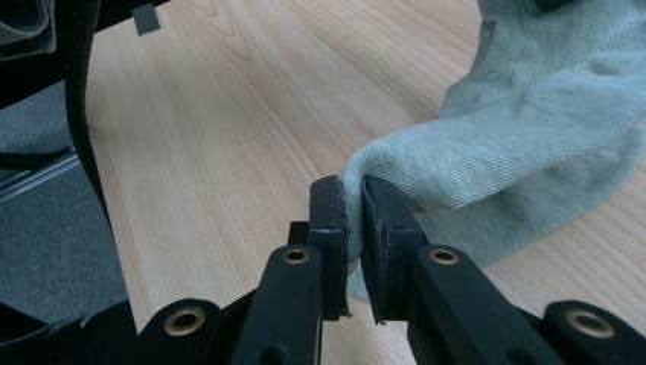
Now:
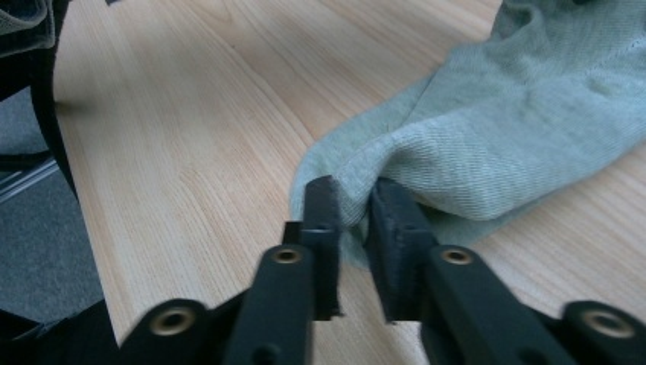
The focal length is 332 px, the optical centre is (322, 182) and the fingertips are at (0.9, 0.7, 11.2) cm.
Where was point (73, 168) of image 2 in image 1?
[105, 187]
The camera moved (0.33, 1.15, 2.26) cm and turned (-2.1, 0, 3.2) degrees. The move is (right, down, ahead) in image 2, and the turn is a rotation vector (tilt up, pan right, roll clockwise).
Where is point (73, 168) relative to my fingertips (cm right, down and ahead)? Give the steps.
Same point in image 1: (105, 187)
Lens distortion: small
Without the rotation = (105, 187) rotated by (2.1, 0, -3.2) degrees = (105, 187)
Parallax in x = 105 − 73 = 32 px
Pixels from centre = 105 − 322 = -217 px
Depth = (focal length × move right − pixels from centre × move ahead) / parallax = (332 × 0.33 − (-217) × 2.26) / 32 = (109.56 − (-490.42)) / 32 = 599.98 / 32 = 18.7 cm
Right of the camera = (x − centre x) × depth / focal length = (73 − 322) × 18.7 / 332 = -14.0 cm
Down from the camera = (y − centre y) × depth / focal length = (168 − 182) × 18.7 / 332 = -0.8 cm
Offset = (right, down, depth) − fingertips = (-14.0, -0.8, 18.7) − (0.9, 0.7, 11.2) = (-14.9, -1.5, 7.5) cm
Between the fingers? no
